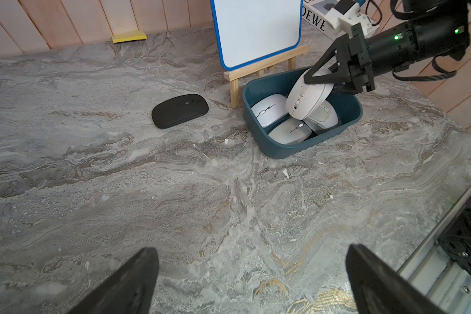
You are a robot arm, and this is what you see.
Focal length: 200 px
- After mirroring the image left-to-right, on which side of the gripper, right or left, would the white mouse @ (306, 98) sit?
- Left.
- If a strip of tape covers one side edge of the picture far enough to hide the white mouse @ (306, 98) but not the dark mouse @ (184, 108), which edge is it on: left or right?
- Right.
